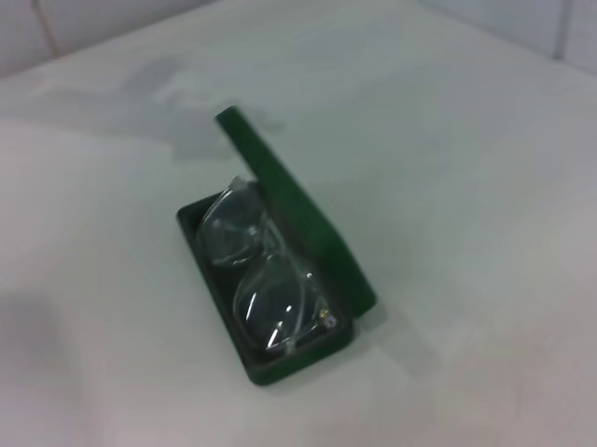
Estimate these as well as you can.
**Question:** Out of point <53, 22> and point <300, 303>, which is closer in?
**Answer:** point <300, 303>

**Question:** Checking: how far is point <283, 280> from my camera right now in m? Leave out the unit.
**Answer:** 0.340

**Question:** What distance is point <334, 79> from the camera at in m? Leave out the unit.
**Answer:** 0.549

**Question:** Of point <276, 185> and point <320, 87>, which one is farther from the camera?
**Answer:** point <320, 87>

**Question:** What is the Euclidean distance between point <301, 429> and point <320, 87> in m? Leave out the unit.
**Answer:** 0.349

